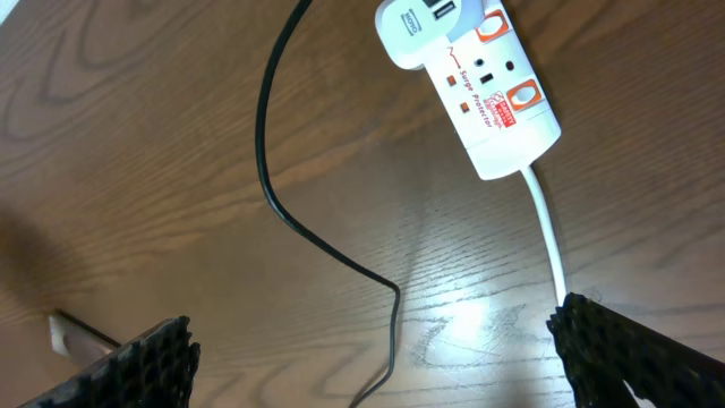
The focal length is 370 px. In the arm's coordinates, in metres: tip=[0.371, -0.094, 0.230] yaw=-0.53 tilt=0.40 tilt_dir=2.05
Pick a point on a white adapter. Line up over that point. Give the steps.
White adapter: pixel (449, 35)
Where the gripper would land: (455, 186)
Error right in the image ≈ -0.005 m
Error up in the image ≈ 0.109 m
Image right, in the arm's axes = (cos(yaw), sin(yaw)) = (cos(-0.53), sin(-0.53)) = (0.863, -0.506)
Image up, in the arm's axes = (-sin(yaw), cos(yaw)) = (0.506, 0.863)
Move = error right × image right + error up × image up = -0.005 × (0.863, -0.506) + 0.109 × (0.506, 0.863) = (0.051, 0.097) m
Target = tip + move = (0.371, -0.094) + (0.051, 0.097) = (0.422, 0.003) m
Distance to move = √(0.051² + 0.097²) = 0.110 m
Lined up before the move (within 0.02 m)? 0.110 ≥ 0.02, so no
